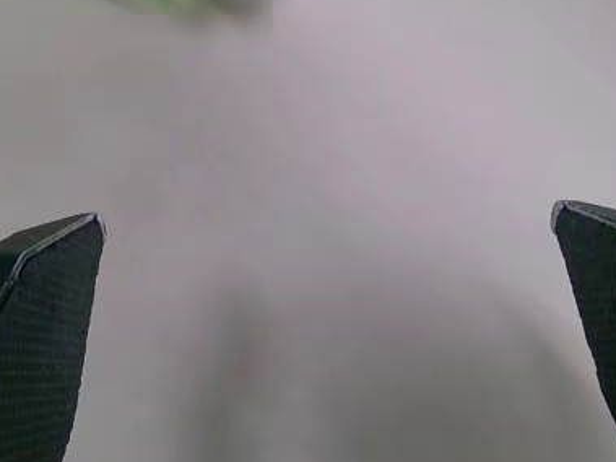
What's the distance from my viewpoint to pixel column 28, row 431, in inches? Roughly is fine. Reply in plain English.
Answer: Relative to the camera, pixel column 28, row 431 sits at a depth of 3 in.
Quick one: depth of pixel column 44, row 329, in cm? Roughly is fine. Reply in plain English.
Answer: From where the picture was taken, pixel column 44, row 329 is about 8 cm away.
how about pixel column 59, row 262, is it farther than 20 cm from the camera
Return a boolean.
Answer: false
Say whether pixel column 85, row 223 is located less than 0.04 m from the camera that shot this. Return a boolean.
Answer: false
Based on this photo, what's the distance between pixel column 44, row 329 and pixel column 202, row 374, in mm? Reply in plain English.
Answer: The direct distance between pixel column 44, row 329 and pixel column 202, row 374 works out to 78 mm.
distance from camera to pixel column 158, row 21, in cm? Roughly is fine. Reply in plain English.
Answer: The estimated depth of pixel column 158, row 21 from the camera is 27 cm.
